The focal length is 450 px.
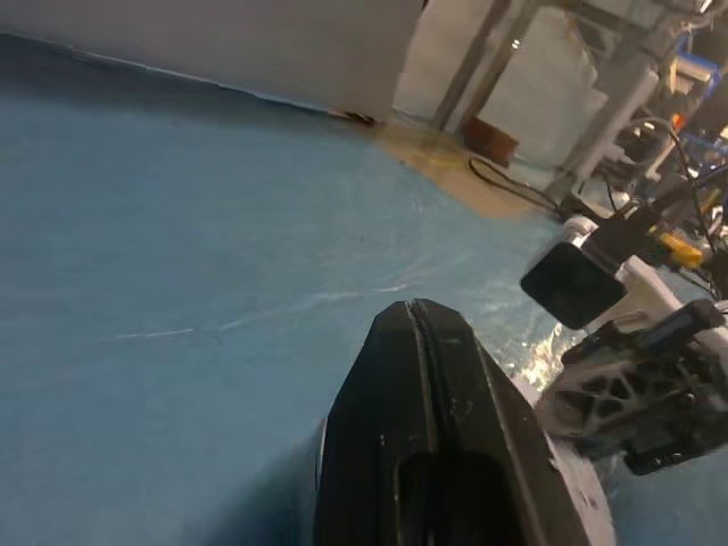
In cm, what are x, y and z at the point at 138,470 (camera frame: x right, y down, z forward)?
(-7.2, 6.1, 13.8)

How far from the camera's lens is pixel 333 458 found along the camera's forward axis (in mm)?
65

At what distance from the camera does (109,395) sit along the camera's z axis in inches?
6.13

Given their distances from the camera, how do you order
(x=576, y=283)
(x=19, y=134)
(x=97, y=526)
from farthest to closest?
(x=19, y=134), (x=576, y=283), (x=97, y=526)

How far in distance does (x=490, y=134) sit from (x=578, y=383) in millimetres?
906

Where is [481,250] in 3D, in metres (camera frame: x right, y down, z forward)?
(0.120, -0.027, 0.461)

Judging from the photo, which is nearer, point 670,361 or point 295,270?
point 670,361

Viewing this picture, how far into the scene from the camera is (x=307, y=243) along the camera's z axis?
0.31 m

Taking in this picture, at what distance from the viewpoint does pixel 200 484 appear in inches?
5.62

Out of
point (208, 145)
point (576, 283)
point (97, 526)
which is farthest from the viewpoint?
point (208, 145)

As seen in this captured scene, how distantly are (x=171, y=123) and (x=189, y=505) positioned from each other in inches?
14.26

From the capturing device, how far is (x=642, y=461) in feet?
0.61

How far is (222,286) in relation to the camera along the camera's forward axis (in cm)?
23.5

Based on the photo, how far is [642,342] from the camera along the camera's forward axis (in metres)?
0.18

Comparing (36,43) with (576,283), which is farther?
(36,43)

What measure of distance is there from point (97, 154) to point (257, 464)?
25.3cm

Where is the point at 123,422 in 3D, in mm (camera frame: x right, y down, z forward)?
(-82, 50, 149)

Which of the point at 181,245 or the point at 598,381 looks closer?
the point at 598,381

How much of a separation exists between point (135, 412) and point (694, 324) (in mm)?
211

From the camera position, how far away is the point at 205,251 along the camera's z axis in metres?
0.26

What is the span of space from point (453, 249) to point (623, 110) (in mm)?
610

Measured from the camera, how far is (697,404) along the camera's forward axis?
17.2cm

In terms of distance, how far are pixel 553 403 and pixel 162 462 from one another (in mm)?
164
